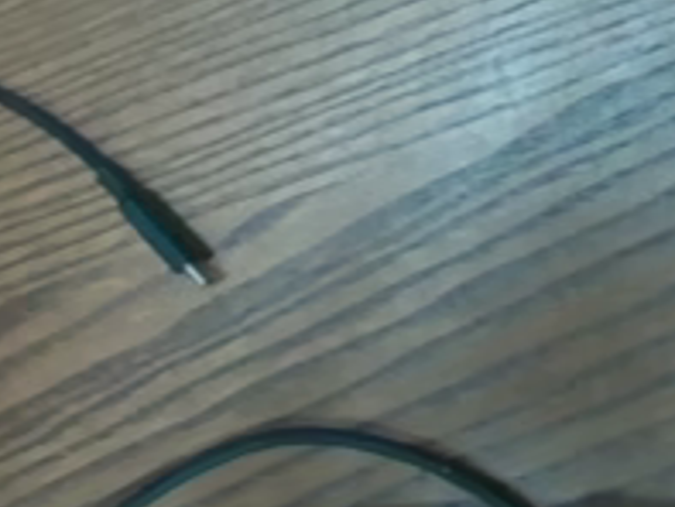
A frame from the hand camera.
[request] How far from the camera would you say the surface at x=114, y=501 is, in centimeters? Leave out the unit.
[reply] 28.9
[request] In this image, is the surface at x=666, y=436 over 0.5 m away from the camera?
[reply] No.
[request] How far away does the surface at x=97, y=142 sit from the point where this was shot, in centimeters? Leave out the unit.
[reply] 28.7
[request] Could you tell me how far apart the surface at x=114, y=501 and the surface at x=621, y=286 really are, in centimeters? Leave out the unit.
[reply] 13.7
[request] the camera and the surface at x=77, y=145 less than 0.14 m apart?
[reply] No.
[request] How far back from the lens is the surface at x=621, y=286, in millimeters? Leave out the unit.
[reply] 259
